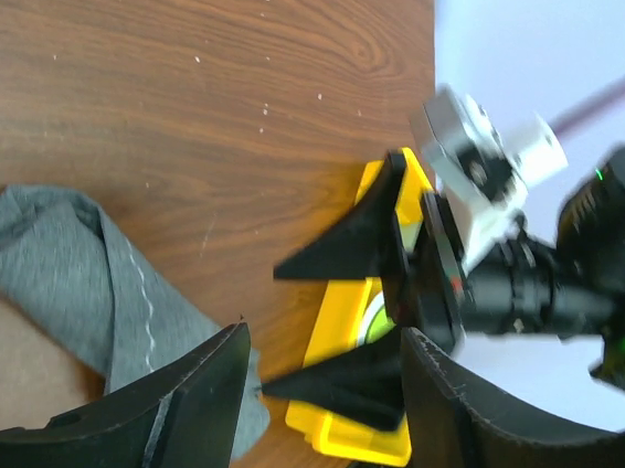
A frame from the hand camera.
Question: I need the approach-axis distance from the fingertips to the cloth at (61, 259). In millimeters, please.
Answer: 80 millimeters

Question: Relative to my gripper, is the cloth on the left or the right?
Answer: left

